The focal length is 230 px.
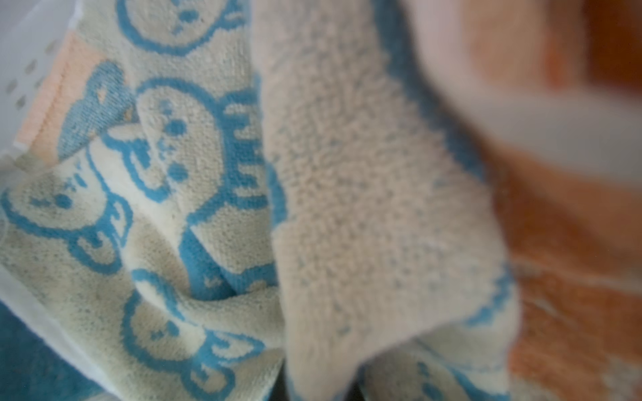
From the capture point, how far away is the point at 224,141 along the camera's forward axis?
75 mm

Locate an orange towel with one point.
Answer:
(572, 278)

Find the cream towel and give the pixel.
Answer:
[365,174]

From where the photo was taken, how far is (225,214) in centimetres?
7.7

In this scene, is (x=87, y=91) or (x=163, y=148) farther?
(x=87, y=91)

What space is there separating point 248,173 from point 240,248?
25 mm

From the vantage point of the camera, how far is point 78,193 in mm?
100

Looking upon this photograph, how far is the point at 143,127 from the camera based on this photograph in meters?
0.078

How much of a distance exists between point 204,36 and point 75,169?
0.262ft

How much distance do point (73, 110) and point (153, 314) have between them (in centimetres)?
9.7

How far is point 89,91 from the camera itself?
103 mm

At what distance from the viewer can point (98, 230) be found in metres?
0.101

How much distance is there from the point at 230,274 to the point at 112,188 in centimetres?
6.3

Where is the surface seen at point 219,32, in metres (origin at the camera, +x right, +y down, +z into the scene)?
(-0.033, -0.058, 0.078)

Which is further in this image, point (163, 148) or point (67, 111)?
point (67, 111)

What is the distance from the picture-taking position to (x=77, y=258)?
3.87 inches

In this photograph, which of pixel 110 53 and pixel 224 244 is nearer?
pixel 224 244

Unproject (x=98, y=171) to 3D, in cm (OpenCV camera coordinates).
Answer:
(-9.0, -1.6, 9.4)

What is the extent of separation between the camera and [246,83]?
0.245ft
